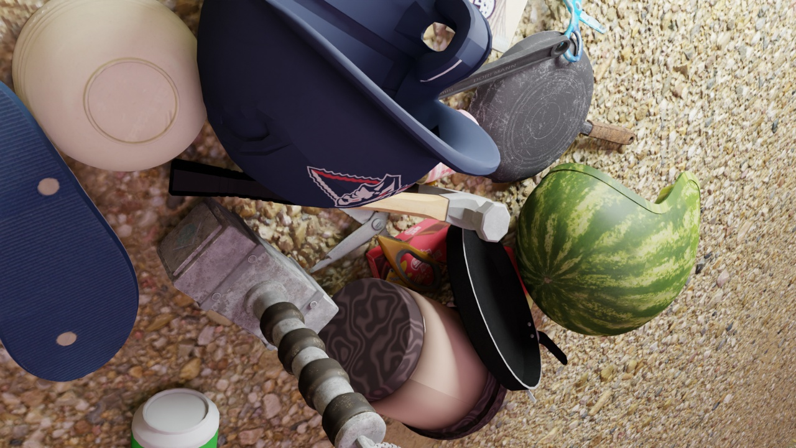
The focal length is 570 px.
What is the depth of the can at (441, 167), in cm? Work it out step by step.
Edge pixels: (467, 111), (427, 184)
Physical size ≈ 9.3 cm
Apparent size = √((467 - 427)² + (184 - 111)²) = 83 px
Depth = focal length × physical size / apparent size = 570 × 9.3 / 83 = 63.9 cm
